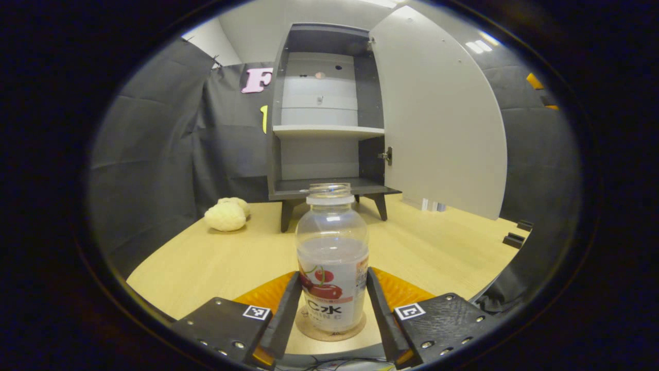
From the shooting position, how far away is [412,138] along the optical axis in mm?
371

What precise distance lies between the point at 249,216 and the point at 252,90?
119.0 cm

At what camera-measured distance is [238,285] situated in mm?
226

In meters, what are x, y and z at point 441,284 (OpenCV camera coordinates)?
(0.214, 0.211, 0.205)

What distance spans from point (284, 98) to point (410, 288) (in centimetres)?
85.5

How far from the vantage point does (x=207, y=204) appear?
930mm

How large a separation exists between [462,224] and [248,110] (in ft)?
4.960

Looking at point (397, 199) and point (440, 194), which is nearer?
point (440, 194)

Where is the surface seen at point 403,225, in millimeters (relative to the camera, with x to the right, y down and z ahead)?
(251, 149, 505)

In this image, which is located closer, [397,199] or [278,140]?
[278,140]

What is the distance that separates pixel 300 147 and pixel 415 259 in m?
0.616

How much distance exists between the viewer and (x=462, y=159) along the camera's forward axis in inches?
9.17

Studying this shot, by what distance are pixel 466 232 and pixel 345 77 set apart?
3.187ft

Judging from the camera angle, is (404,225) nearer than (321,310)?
No

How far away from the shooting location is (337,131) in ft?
1.549

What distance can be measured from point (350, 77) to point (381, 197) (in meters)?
0.742

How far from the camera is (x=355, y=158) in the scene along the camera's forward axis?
745mm

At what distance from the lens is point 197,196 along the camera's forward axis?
89.9 centimetres

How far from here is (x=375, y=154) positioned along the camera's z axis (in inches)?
22.77

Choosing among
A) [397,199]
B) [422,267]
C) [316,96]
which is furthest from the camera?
[397,199]

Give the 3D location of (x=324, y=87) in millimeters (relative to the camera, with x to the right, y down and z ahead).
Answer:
(-26, -574, 692)

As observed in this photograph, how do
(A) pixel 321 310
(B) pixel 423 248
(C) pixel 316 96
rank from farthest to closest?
(C) pixel 316 96 > (B) pixel 423 248 > (A) pixel 321 310

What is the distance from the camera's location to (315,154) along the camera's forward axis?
698 millimetres
